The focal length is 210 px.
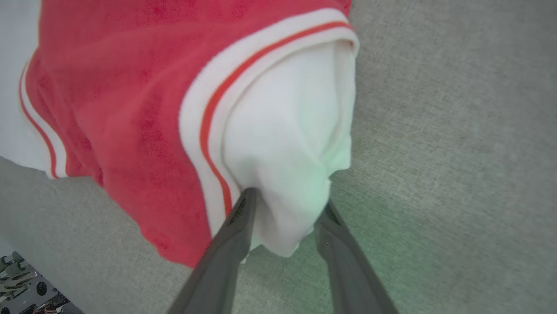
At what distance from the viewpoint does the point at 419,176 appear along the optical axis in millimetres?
114

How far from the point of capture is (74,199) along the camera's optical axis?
0.146m

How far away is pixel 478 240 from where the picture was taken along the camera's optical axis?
10.8 cm

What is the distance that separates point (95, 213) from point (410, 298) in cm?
19.9

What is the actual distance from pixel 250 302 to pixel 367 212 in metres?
0.083

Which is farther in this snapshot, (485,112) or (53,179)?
(53,179)

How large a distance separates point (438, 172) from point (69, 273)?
24.8 cm

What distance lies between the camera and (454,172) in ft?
0.368

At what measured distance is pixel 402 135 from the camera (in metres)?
0.117

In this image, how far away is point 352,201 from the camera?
117mm

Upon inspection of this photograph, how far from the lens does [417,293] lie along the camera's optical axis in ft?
0.362

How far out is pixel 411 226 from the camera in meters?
0.113

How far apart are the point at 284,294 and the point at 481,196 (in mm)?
118

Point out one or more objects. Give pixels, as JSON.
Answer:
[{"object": "garment", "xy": [130, 109]}]

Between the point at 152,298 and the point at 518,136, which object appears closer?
the point at 518,136

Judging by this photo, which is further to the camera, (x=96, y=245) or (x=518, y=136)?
(x=96, y=245)

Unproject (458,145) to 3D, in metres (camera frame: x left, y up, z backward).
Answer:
(-0.097, 0.006, -0.113)

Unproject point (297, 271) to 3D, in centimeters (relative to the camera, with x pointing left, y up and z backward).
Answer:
(-1.1, -6.3, -11.8)
